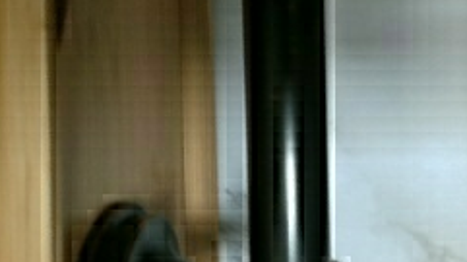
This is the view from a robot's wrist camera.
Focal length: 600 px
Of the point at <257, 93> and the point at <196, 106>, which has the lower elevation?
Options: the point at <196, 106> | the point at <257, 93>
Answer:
the point at <196, 106>
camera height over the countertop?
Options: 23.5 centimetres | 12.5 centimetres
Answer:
23.5 centimetres
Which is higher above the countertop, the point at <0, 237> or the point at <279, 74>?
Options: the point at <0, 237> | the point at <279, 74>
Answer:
the point at <0, 237>
